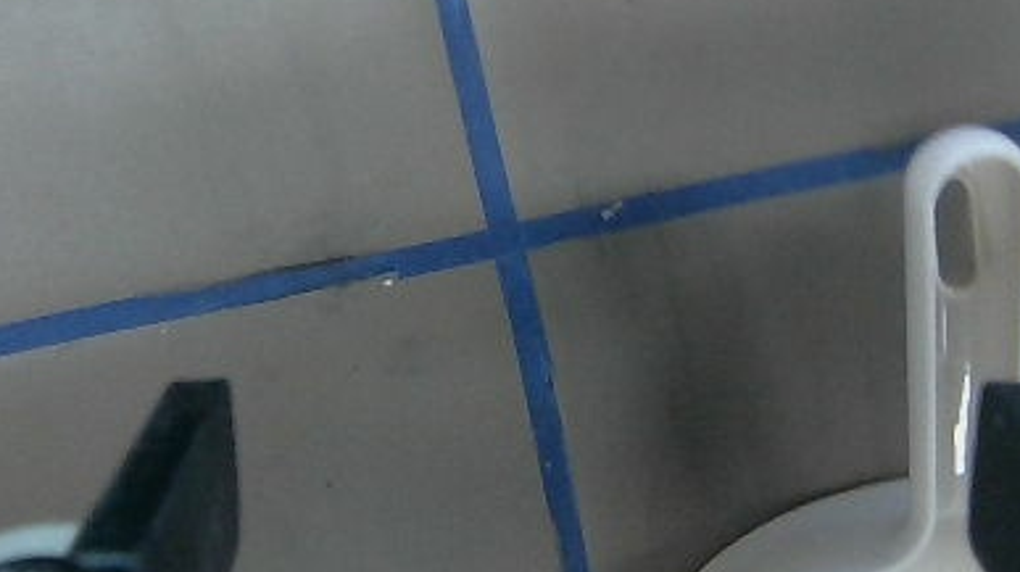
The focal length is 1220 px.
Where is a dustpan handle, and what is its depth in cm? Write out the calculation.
Location: (973, 301)
Edge pixels: (971, 127), (971, 454)
Apparent size = 454 - 127 = 327 px
Real size ≈ 10.8 cm
Depth = focal length · real size / apparent size = 1220 · 10.8 / 327 = 40.3 cm
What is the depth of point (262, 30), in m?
0.378
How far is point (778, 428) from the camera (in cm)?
40.1
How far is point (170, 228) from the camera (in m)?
0.383
